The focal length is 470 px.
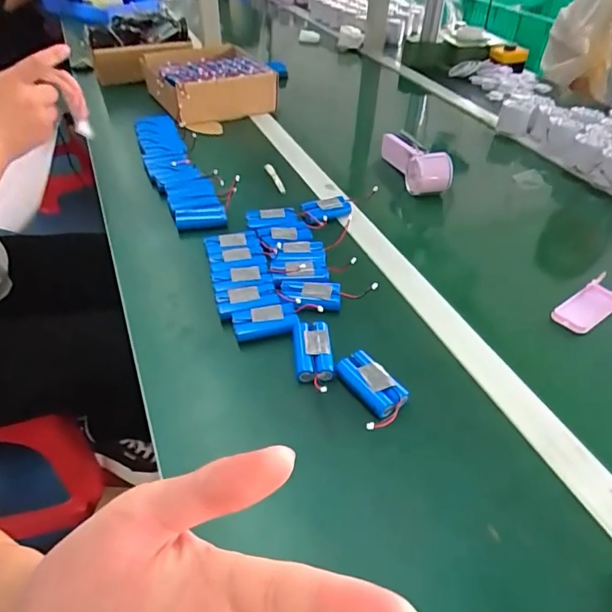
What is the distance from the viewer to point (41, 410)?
735 mm

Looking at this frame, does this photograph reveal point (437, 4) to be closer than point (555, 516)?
No

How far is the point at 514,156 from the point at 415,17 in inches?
37.06

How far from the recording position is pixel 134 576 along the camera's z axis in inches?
6.10

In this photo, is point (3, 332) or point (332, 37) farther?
point (332, 37)

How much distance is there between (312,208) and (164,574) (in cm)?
54.5

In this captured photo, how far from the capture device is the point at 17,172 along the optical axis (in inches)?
30.42

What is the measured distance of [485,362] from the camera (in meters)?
0.464

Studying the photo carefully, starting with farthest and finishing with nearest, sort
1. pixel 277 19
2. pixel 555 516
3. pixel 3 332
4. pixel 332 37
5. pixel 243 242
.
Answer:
pixel 277 19 → pixel 332 37 → pixel 3 332 → pixel 243 242 → pixel 555 516

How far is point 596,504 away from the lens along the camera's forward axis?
348 mm

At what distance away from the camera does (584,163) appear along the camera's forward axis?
781mm

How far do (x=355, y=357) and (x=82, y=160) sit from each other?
2072 mm

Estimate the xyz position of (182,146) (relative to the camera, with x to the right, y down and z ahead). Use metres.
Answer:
(-0.201, -0.258, 0.794)

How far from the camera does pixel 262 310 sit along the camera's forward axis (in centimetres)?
48.5

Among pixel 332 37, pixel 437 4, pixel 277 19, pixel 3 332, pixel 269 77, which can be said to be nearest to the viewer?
pixel 3 332

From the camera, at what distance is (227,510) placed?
6.41 inches

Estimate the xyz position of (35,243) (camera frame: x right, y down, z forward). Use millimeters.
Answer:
(-485, -109, 859)

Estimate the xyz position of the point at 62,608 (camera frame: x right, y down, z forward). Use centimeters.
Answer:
(-8.3, 10.4, 15.3)

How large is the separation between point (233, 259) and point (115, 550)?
1.384ft

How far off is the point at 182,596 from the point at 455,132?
4.192 ft

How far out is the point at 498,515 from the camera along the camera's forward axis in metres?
0.344

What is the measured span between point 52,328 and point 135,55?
637mm

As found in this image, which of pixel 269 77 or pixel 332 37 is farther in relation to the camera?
pixel 332 37
